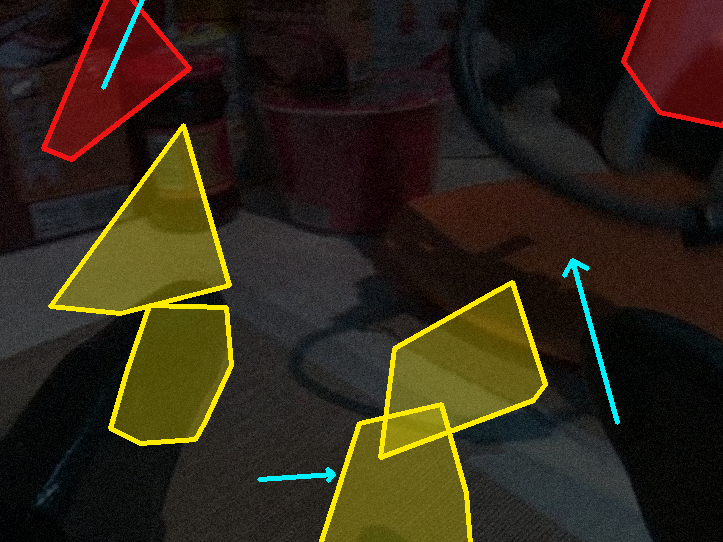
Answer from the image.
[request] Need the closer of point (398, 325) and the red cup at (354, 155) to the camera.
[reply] point (398, 325)
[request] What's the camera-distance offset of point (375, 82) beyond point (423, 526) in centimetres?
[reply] about 21.3 cm
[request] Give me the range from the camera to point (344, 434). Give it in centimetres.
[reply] about 22.4 cm
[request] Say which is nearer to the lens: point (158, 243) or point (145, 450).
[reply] point (145, 450)
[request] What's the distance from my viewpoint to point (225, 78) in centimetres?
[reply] about 42.4 cm
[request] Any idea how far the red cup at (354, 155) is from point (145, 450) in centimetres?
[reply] about 30.6 cm
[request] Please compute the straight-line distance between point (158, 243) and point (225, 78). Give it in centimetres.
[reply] about 12.8 cm
